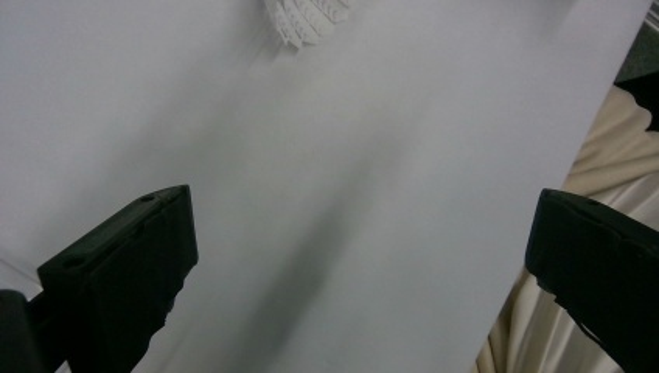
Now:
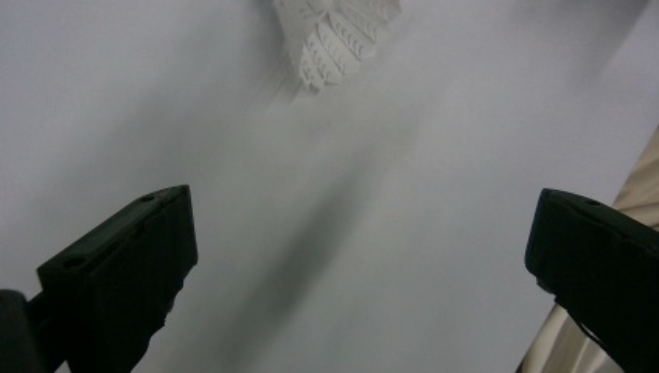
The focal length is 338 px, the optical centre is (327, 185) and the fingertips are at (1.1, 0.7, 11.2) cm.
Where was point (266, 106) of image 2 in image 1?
[249, 64]
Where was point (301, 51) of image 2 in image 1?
[279, 12]
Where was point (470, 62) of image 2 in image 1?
[436, 25]
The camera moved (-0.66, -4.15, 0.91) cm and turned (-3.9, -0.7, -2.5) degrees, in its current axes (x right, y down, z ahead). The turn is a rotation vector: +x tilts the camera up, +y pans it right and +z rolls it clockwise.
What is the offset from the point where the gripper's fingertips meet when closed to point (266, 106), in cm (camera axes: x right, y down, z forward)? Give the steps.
Match in image 1: (249, 64)
Lens distortion: small
With the camera's turn undone = (249, 64) rotated by (3.9, 0.7, 2.5) degrees = (257, 34)
Disparity in y = 34 - 106 = -72 px
Pixels from centre = 34 - 185 = -151 px
Depth = (focal length * move down - pixels from centre * move ahead) / disparity = (338 * (-4.15) - (-151) * 0.91) / (-72) = (-1402.7 - (-137.41)) / (-72) = -1265.29 / (-72) = 17.6 cm
Right of the camera = (x - centre x) * depth / focal length = (266 - 327) * 17.6 / 338 = -3.2 cm
Down from the camera = (y - centre y) * depth / focal length = (106 - 185) * 17.6 / 338 = -4.1 cm
From the fingertips = (right, down, depth) - fingertips = (-3.2, -4.1, 17.6) - (1.1, 0.7, 11.2) = (-4.3, -4.8, 6.4) cm
If I closed now, would that point be between the fingertips? no
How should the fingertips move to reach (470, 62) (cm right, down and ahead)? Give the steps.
Match in image 1: (436, 25)
Lens distortion: small
With the camera's turn undone = (436, 25) rotated by (3.9, 0.7, 2.5) degrees = (452, 0)
Disparity in y = 0 - 62 = -62 px
Pixels from centre = 0 - 185 = -185 px
Depth = (focal length * move down - pixels from centre * move ahead) / disparity = (338 * (-4.15) - (-185) * 0.91) / (-62) = (-1402.7 - (-168.35)) / (-62) = -1234.35 / (-62) = 19.9 cm
Right of the camera = (x - centre x) * depth / focal length = (470 - 327) * 19.9 / 338 = 8.4 cm
Down from the camera = (y - centre y) * depth / focal length = (62 - 185) * 19.9 / 338 = -7.2 cm
From the fingertips = (right, down, depth) - fingertips = (8.4, -7.2, 19.9) - (1.1, 0.7, 11.2) = (7.3, -7.9, 8.7) cm
If I closed now, would that point be between the fingertips? no
